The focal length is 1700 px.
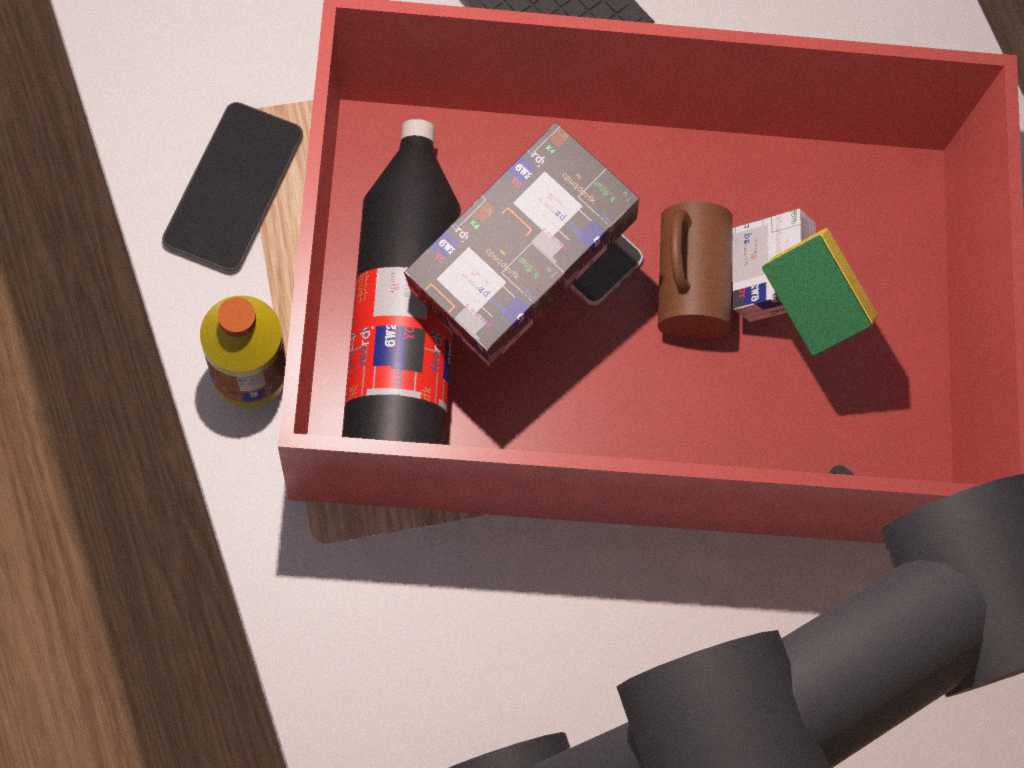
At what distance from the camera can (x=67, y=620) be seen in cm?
236.3

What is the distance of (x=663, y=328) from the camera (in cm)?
152.9

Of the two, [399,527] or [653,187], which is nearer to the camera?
[399,527]

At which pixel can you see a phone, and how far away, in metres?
(233,187), 1.559 metres

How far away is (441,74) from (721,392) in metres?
0.38

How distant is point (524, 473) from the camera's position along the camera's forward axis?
135.6 cm

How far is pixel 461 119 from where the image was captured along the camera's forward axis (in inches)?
63.21

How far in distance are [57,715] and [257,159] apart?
1072 mm

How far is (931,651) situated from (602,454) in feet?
1.60

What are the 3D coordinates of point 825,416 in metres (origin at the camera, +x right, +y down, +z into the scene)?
(0.283, 0.029, 1.540)

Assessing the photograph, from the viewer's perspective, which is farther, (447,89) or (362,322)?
(447,89)

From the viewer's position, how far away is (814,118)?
5.203ft

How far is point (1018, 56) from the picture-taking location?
9.046 feet

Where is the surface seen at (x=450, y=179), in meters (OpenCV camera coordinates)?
(-0.057, -0.190, 1.585)

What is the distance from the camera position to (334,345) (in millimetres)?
1526

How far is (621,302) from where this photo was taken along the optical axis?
156.0 cm

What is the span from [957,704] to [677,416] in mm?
347

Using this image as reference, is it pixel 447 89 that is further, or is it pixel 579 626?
pixel 447 89

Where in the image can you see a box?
(522,243)
